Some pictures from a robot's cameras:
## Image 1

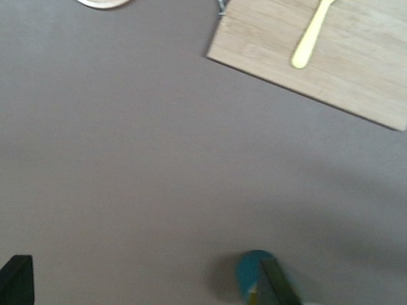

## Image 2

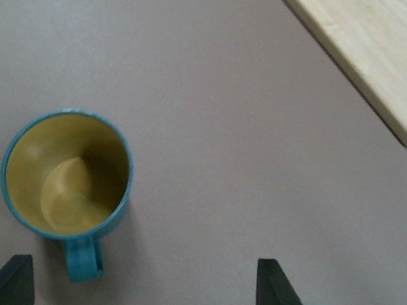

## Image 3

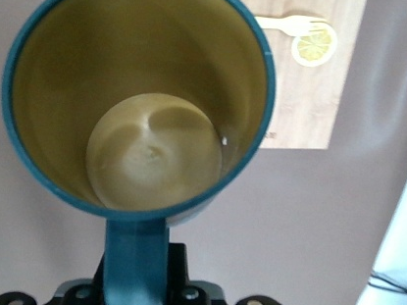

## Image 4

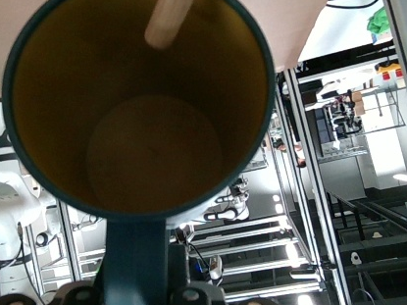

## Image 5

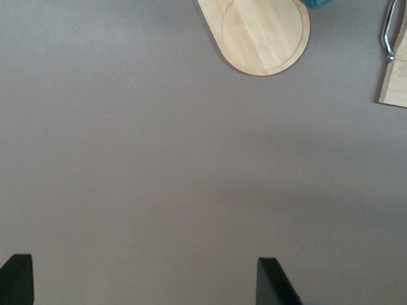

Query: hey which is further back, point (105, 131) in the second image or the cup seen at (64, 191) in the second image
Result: The cup seen at (64, 191) in the second image
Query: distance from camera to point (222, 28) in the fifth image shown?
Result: 560 millimeters
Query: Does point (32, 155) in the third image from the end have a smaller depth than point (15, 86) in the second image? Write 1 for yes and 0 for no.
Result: 1
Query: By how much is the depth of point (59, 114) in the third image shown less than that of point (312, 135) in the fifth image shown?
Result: 452 millimeters
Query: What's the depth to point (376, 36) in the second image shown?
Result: 417 millimeters
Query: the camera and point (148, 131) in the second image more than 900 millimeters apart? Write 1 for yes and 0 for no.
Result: 0
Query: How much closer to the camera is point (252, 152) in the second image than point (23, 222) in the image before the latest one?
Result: 744 millimeters
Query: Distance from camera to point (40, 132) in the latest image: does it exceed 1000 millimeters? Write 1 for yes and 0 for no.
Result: 0
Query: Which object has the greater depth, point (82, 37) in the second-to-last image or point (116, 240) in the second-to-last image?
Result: Point (82, 37) in the second-to-last image
